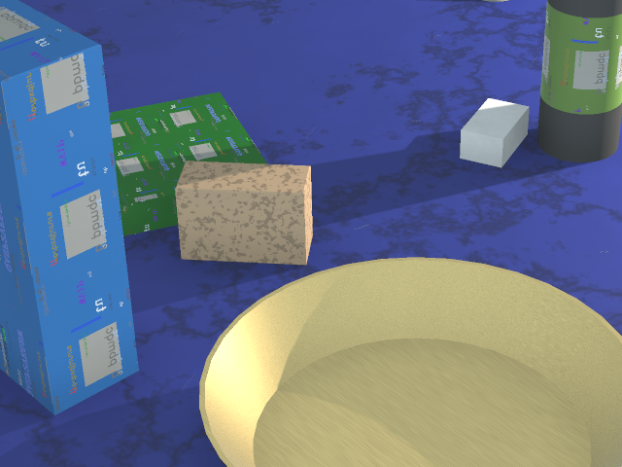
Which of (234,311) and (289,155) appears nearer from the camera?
(234,311)

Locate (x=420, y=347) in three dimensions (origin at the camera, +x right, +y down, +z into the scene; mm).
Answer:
(66, 69, 859)

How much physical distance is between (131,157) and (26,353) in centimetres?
24.0

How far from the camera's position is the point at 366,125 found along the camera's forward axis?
110.0 centimetres

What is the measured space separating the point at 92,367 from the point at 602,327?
292mm

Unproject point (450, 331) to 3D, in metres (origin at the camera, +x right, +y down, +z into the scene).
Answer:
(0.084, 0.059, 0.864)

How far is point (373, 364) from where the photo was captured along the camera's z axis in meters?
0.847

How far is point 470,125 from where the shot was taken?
1.046 metres

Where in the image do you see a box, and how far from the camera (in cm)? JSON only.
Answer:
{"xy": [245, 212], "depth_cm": 92.5}

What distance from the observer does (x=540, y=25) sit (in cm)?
124.1

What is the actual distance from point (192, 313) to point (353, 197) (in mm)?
170

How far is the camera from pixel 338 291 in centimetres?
85.9

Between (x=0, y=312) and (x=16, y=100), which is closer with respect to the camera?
(x=16, y=100)

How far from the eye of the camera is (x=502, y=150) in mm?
1034

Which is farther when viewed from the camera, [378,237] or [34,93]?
[378,237]

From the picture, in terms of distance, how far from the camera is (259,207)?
0.921m

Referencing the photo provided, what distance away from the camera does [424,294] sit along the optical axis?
86.6 centimetres

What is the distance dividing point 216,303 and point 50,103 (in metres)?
0.224
